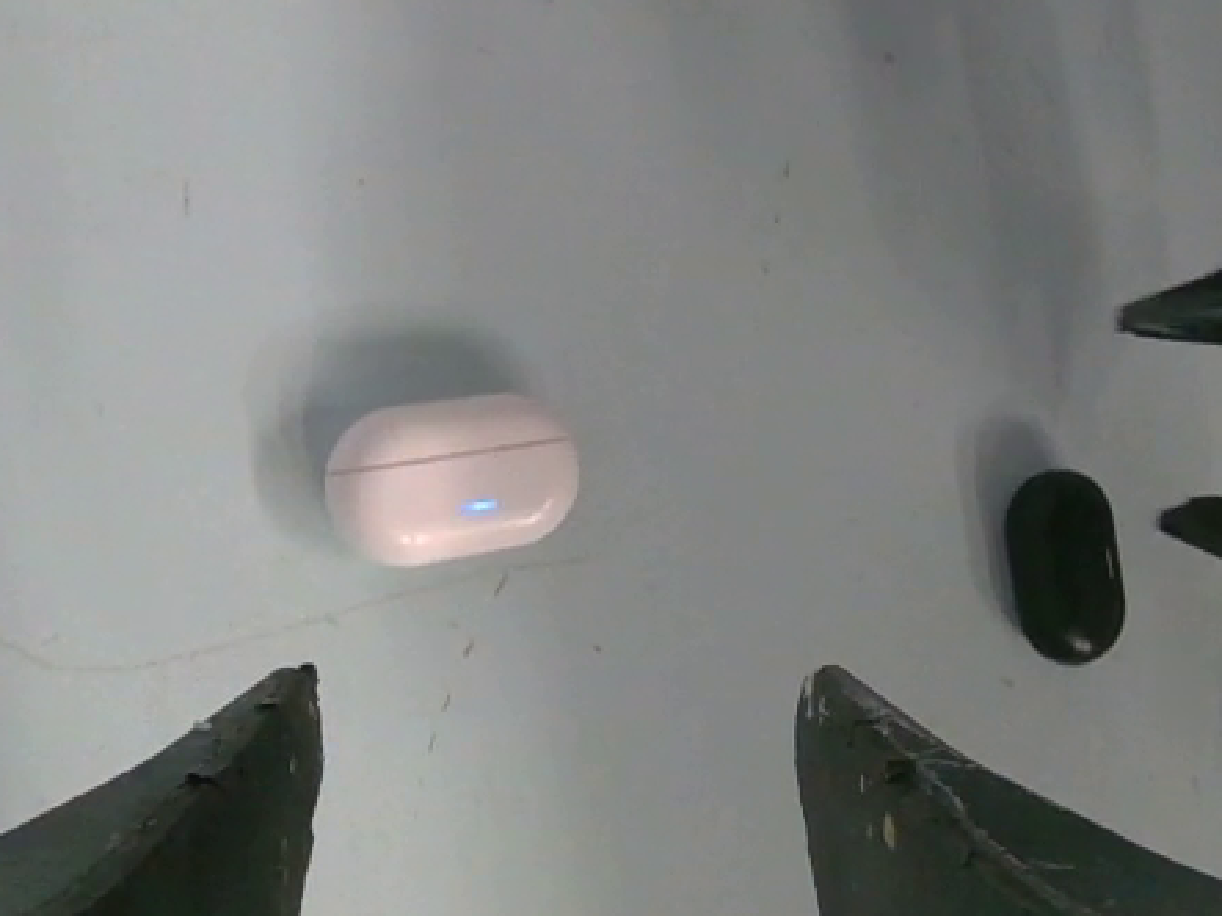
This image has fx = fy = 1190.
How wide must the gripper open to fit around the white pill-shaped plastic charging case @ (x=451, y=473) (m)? roughly 0.039 m
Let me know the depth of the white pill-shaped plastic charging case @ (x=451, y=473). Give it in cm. roughly 29.4 cm
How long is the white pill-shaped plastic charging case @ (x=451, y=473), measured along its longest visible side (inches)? roughly 2.6 in
